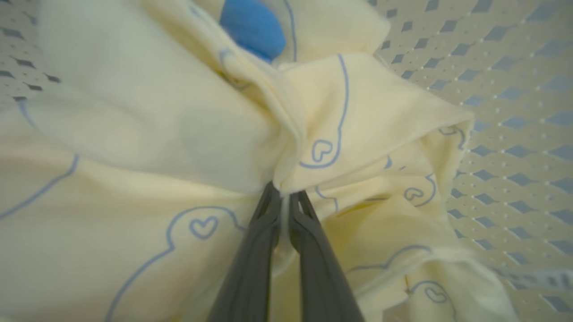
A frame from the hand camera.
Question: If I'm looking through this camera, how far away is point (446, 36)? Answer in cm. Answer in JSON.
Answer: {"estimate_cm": 15.3}

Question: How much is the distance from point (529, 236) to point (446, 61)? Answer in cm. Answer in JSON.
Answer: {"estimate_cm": 17.2}

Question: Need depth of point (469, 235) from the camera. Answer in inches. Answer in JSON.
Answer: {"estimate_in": 6.9}

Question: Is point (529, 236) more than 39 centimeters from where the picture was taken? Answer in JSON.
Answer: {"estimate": false}

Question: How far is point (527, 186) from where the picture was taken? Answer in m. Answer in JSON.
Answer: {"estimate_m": 0.171}

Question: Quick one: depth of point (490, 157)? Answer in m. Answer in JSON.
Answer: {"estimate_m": 0.167}

